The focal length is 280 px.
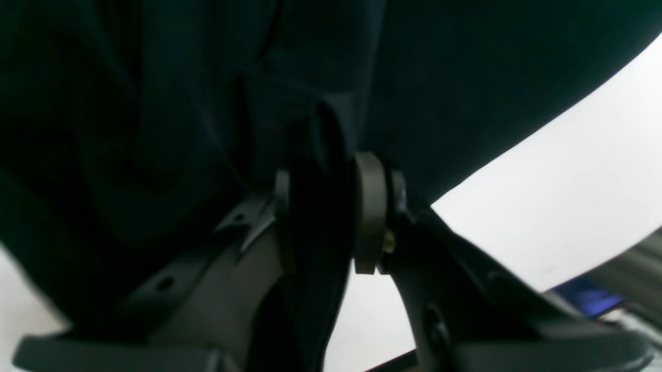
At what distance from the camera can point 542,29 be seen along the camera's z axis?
4.90 inches

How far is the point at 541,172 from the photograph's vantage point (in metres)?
0.155

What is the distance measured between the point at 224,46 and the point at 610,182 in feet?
0.686

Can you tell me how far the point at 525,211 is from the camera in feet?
0.522

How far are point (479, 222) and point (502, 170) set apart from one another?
32 mm

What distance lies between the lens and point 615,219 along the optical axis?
15.7cm

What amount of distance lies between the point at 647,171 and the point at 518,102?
9.4 centimetres

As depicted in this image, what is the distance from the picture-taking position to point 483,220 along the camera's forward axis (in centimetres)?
16.2

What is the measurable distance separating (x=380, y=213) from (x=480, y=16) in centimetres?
10.3

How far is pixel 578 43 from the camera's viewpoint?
0.126m

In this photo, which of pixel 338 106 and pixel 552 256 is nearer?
pixel 338 106

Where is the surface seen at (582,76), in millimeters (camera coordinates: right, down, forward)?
(115, -52, 129)

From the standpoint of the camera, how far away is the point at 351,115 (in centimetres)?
12.2

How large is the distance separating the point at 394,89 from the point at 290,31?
0.050 m

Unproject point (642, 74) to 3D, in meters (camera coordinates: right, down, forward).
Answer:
(0.156, -0.059, 0.140)

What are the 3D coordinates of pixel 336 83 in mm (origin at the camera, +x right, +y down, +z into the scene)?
(0, -45, 120)

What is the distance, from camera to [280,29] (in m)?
0.116

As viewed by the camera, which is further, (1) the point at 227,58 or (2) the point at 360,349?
(2) the point at 360,349

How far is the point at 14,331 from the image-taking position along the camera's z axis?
0.611 feet

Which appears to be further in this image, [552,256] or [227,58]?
[552,256]

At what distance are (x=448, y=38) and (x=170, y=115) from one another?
0.124 meters
